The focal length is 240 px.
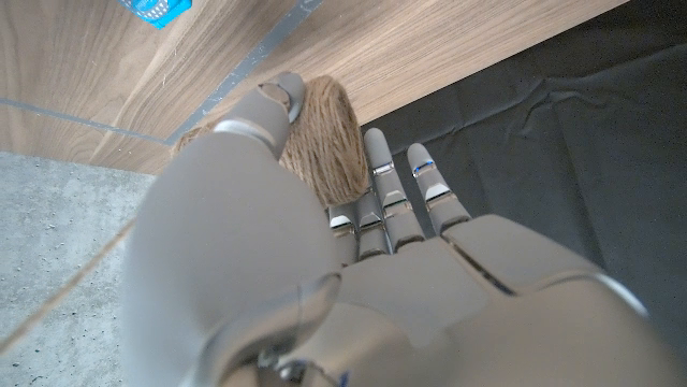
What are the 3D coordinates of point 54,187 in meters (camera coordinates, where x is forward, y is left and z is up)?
(0.525, 0.624, 0.025)

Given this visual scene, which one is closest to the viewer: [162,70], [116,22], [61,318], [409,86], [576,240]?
[116,22]

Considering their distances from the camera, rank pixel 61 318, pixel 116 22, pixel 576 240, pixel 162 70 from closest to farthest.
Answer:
1. pixel 116 22
2. pixel 576 240
3. pixel 162 70
4. pixel 61 318

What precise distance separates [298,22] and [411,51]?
160 millimetres

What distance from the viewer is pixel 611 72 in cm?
29.4

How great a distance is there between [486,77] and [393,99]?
148 millimetres

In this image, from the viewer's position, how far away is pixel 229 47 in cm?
30.1

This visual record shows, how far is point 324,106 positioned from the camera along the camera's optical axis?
117mm

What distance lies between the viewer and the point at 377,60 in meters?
0.347

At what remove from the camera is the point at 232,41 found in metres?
0.293

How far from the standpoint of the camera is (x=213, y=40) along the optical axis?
0.948 feet

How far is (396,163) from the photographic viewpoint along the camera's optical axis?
0.456m

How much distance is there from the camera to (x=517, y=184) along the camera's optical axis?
13.20 inches

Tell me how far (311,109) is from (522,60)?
0.399m

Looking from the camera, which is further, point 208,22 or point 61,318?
point 61,318

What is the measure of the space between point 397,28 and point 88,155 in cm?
67.3

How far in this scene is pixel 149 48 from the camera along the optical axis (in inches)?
11.49

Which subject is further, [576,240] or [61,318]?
[61,318]

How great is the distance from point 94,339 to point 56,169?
0.358m

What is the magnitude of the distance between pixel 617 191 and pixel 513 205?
0.323ft

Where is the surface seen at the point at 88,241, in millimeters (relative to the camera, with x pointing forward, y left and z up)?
(553, 579, -88)

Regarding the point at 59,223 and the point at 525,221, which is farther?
the point at 59,223

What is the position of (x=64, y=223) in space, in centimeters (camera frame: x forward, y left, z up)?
(52.7, 60.4, -4.7)
